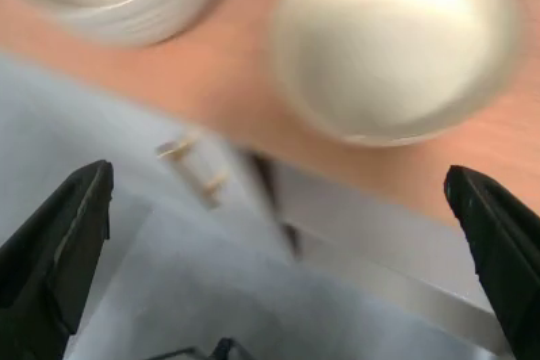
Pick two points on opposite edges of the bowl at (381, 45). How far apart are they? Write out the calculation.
True size ~ 13.9 cm
Opposite edges: (270, 45), (520, 45)
Size in pixels = 520 - 270 = 250 px
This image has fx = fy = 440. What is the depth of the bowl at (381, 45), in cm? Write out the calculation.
Distance from the camera = focal length * true size / size in pixels = 440 * 13.9 / 250 = 24.5 cm
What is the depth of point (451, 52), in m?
0.259
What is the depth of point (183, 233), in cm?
107.0
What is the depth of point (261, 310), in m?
0.974
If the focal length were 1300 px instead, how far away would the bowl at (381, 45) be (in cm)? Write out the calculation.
Distance from the camera = focal length * true size / size in pixels = 1300 * 13.9 / 250 = 72.3 cm
